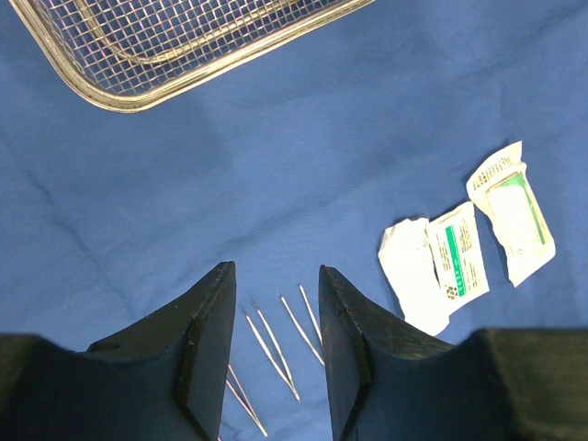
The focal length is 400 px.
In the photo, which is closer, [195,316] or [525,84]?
[195,316]

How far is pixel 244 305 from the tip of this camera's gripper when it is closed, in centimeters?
13.8

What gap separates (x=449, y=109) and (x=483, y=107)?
3.3 cm

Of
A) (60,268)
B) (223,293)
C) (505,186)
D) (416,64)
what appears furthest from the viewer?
(505,186)

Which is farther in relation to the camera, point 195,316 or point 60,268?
point 60,268

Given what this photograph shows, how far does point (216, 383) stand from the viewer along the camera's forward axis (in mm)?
105

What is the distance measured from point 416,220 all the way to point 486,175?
7.4cm

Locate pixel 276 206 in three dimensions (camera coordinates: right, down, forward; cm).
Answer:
(-1.2, -1.0, 26.9)

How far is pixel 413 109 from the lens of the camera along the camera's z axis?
0.291 meters

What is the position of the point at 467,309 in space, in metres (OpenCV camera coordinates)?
(0.156, 0.080, 0.361)

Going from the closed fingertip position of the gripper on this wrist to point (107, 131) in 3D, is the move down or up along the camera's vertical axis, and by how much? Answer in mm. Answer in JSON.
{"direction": "up", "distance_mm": 69}

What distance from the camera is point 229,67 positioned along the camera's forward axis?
17.4 cm

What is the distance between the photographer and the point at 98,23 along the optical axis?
205mm

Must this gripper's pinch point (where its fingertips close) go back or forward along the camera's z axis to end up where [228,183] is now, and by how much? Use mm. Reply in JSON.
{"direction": "forward", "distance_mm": 104}

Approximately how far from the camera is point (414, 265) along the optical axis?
31.9 centimetres

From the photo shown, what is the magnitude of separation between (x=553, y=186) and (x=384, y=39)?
220 millimetres

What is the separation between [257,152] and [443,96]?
0.148 meters

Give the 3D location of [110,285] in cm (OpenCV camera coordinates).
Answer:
(-11.3, 4.0, 24.0)

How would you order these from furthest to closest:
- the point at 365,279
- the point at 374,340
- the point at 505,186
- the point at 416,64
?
the point at 505,186 → the point at 365,279 → the point at 416,64 → the point at 374,340

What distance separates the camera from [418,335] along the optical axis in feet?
0.263

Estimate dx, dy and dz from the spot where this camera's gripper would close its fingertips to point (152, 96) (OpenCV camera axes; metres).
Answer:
(-0.052, -0.071, 0.015)

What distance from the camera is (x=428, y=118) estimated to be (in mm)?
296

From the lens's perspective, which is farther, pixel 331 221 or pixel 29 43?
pixel 331 221

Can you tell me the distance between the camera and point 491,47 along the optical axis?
302 millimetres

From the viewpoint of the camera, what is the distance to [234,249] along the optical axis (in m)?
0.265

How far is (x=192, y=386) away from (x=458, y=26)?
0.306 m

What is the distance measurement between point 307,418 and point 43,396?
326 millimetres
